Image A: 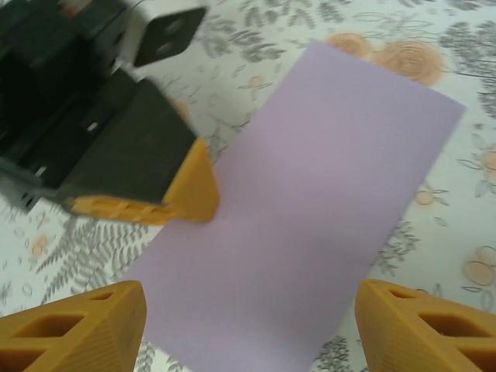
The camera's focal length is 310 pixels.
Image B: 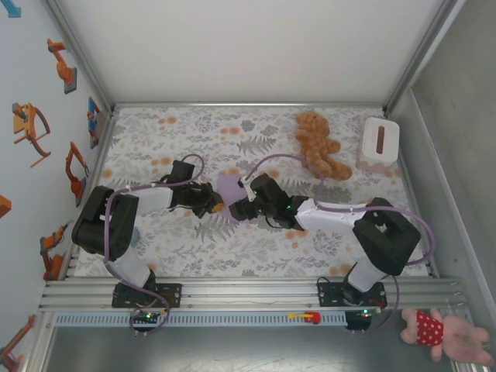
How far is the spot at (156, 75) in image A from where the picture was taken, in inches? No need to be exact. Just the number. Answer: 10
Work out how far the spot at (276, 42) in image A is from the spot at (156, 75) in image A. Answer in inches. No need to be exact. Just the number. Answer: 4
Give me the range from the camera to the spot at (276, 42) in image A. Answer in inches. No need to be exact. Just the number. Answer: 9
